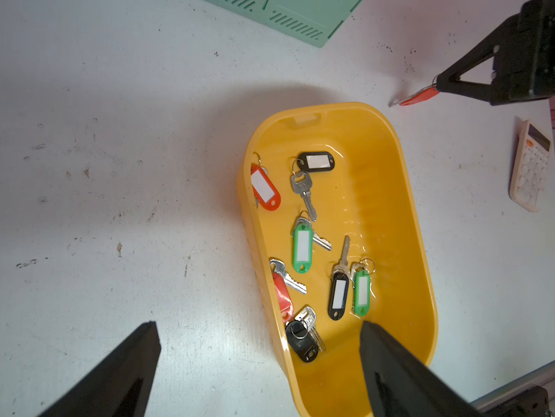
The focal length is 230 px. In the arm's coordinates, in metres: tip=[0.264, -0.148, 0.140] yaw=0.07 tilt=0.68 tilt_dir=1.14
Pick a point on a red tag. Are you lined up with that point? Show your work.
Red tag: at (266, 193)
Spot straight below the gripper: (206, 279)
Error right in the image ≈ 0.058 m
Error up in the image ≈ 0.077 m
Image right, in the arm's axes = (cos(yaw), sin(yaw)) = (cos(0.07), sin(0.07)) = (0.998, 0.070)
Image up, in the arm's axes = (-sin(yaw), cos(yaw)) = (-0.070, 0.998)
Move = error right * image right + error up * image up = 0.058 * (0.998, 0.070) + 0.077 * (-0.070, 0.998) = (0.052, 0.081) m
New position = tip + move = (0.264, -0.148) + (0.052, 0.081) = (0.316, -0.067) m
Distance to move = sqrt(0.052^2 + 0.081^2) = 0.096 m
Lined up (within 0.02 m)? 0.096 >= 0.02, so no
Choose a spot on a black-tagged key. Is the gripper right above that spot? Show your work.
Black-tagged key: at (313, 161)
Spot straight below the gripper: (206, 279)
Error right in the image ≈ 0.112 m
Error up in the image ≈ 0.113 m
Image right, in the arm's axes = (cos(yaw), sin(yaw)) = (cos(0.07), sin(0.07)) = (0.998, 0.070)
Image up, in the arm's axes = (-sin(yaw), cos(yaw)) = (-0.070, 0.998)
Move = error right * image right + error up * image up = 0.112 * (0.998, 0.070) + 0.113 * (-0.070, 0.998) = (0.104, 0.121) m
New position = tip + move = (0.264, -0.148) + (0.104, 0.121) = (0.368, -0.027) m
Distance to move = sqrt(0.104^2 + 0.121^2) = 0.160 m
Lined up (within 0.02 m)? 0.160 >= 0.02, so no
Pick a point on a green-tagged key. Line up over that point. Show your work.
Green-tagged key: at (303, 233)
Spot straight below the gripper: (206, 279)
Error right in the image ≈ 0.099 m
Error up in the image ≈ 0.039 m
Image right, in the arm's axes = (cos(yaw), sin(yaw)) = (cos(0.07), sin(0.07)) = (0.998, 0.070)
Image up, in the arm's axes = (-sin(yaw), cos(yaw)) = (-0.070, 0.998)
Move = error right * image right + error up * image up = 0.099 * (0.998, 0.070) + 0.039 * (-0.070, 0.998) = (0.096, 0.046) m
New position = tip + move = (0.264, -0.148) + (0.096, 0.046) = (0.360, -0.102) m
Distance to move = sqrt(0.096^2 + 0.046^2) = 0.106 m
Lined up before the move (within 0.02 m)? 0.106 >= 0.02, so no
